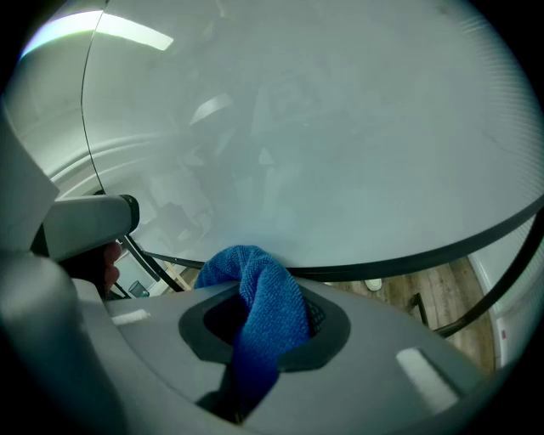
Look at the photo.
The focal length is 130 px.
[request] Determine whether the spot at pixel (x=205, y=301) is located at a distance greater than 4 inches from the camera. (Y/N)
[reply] N
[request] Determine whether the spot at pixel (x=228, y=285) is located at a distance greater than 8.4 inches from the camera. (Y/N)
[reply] N
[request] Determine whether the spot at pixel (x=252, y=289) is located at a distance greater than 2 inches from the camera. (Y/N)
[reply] Y
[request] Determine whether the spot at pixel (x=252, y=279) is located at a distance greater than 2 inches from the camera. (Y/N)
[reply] Y
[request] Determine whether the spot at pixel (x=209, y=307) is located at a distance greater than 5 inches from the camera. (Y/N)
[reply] N
